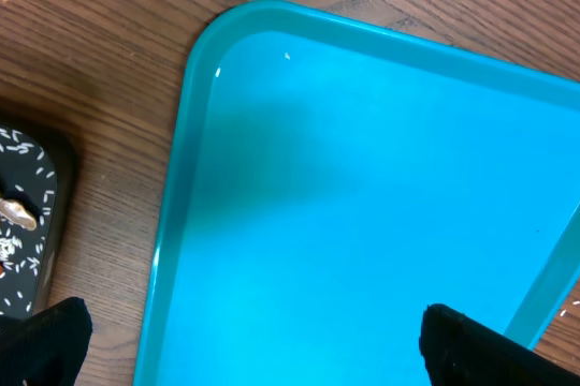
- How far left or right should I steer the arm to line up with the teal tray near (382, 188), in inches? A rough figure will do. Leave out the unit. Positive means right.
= +3
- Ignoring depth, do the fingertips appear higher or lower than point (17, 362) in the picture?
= higher
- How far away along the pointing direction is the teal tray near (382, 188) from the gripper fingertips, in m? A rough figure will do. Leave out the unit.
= 0.15
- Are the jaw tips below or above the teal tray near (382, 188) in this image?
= below
